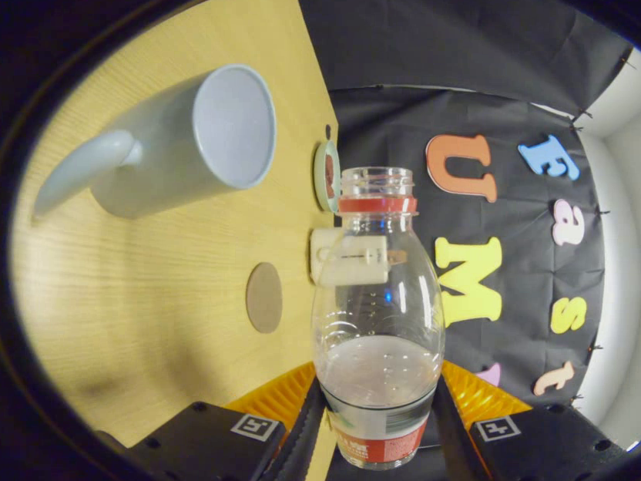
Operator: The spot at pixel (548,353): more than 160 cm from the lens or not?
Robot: nope
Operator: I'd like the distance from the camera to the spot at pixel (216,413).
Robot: 6.9 cm
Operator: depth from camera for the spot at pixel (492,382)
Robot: 68.4 cm
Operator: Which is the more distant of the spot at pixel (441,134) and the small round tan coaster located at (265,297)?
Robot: the spot at pixel (441,134)
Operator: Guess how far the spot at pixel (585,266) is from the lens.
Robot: 68.7 cm
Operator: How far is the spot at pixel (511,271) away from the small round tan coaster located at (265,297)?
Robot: 89.1 cm
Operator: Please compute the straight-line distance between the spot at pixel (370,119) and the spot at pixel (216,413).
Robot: 109.6 cm
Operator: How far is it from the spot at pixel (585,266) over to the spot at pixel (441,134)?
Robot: 100.4 cm
